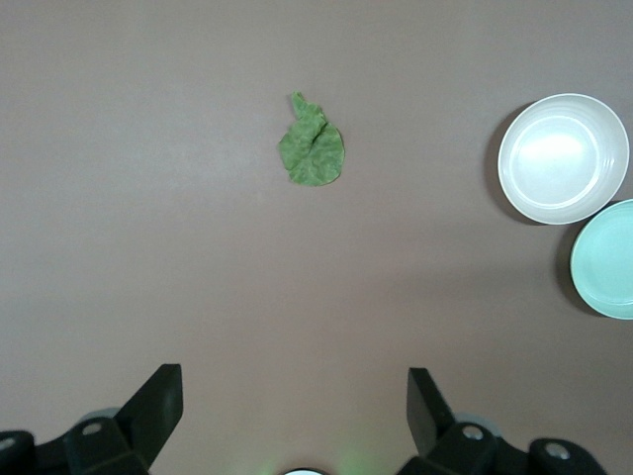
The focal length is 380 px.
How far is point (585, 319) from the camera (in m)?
0.649
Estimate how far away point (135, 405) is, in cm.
11.9
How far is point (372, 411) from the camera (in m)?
0.691
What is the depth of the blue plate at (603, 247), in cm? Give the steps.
Actual size ≈ 16.6 cm
Edge pixels: (601, 212), (601, 313)
Size in pixels = 313 - 212 = 101 px
Distance from the camera = focal length × actual size / size in pixels = 380 × 16.6 / 101 = 62.5 cm
